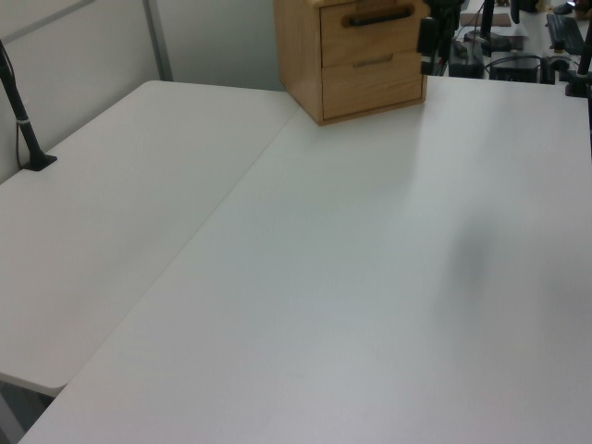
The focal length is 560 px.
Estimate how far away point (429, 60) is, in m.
0.992
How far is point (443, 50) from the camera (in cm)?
107.2
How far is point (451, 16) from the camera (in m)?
0.995
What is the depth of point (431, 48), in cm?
96.3
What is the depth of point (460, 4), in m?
0.954
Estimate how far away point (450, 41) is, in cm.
105.6
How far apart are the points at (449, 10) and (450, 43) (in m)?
0.081
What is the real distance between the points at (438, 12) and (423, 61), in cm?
8.4
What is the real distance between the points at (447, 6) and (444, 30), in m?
0.043
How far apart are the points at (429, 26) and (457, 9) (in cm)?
12.3
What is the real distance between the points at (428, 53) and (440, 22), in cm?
5.7
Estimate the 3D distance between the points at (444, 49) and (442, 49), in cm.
0.4
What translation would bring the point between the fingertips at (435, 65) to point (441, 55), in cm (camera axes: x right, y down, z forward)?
1.9, -2.7, 2.9
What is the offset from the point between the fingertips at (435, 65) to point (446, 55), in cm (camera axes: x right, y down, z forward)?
2.7, -2.6, 2.4
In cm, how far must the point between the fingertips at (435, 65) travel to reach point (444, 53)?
4.5
